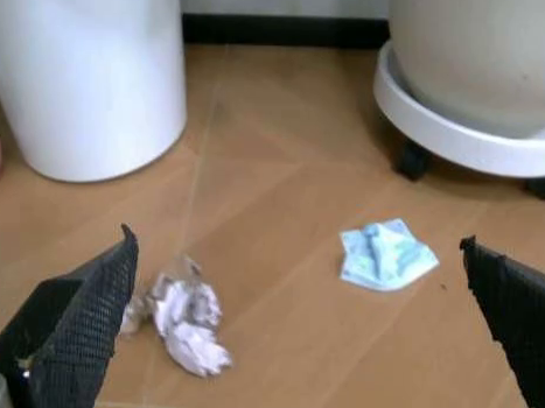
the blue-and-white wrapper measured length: 14.8cm.
